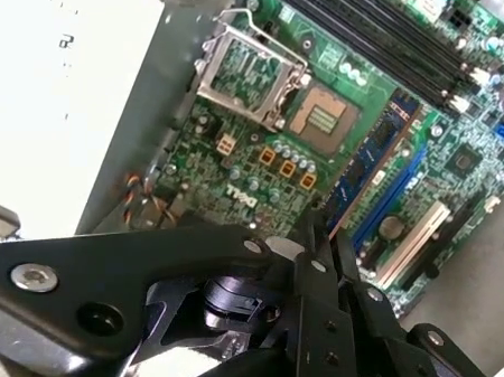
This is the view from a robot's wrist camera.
Operator: If I'm looking through this camera, how far away is the processor chip located at (326, 116)? I need it in inches. Number only.
Robot: 12.8
Operator: How wide do my fingers need to spread to hold the processor chip located at (326, 116)? I need it in inches. Number only.
Robot: 1.6
